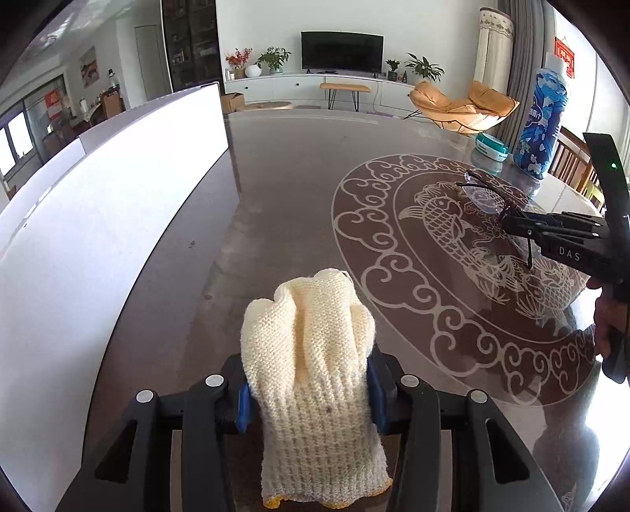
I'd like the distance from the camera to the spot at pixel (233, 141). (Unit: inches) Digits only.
12.5
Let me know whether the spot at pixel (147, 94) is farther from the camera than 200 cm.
yes
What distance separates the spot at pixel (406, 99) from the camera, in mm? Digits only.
2062
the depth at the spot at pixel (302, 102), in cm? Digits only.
223.7
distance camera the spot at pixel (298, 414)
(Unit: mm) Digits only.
62
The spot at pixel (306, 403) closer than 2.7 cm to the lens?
no
